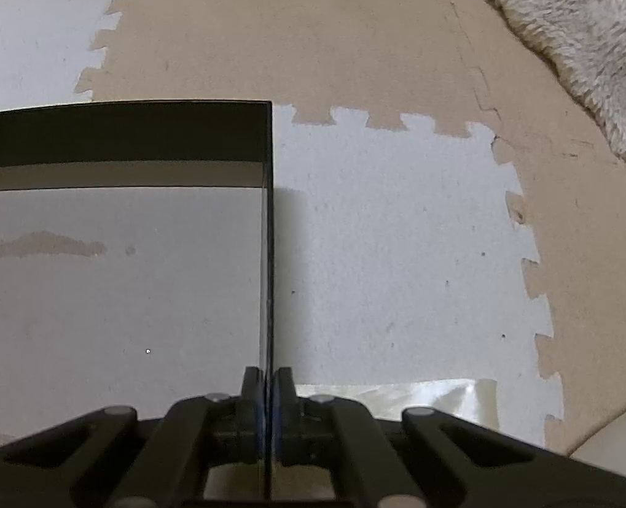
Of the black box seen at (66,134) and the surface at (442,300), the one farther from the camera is the surface at (442,300).
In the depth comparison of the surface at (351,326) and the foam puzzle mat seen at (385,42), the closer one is the surface at (351,326).
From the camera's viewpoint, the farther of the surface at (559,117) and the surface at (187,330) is the surface at (559,117).
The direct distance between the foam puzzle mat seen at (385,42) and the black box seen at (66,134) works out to 24.8 centimeters.
